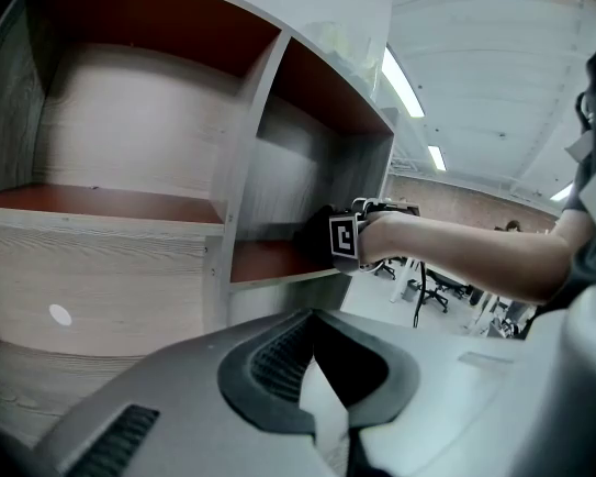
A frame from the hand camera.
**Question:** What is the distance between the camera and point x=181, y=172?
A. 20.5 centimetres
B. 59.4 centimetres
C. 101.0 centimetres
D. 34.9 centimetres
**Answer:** A.

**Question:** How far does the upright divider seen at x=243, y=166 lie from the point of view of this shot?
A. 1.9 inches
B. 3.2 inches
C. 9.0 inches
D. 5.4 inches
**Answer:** D.

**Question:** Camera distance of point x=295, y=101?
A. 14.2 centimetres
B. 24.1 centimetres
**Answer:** B.

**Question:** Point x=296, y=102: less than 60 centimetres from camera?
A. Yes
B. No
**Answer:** A.

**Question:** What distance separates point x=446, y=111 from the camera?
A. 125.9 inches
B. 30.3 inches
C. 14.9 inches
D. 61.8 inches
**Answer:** D.

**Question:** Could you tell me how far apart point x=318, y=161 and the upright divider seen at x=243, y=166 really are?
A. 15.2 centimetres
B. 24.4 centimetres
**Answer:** B.

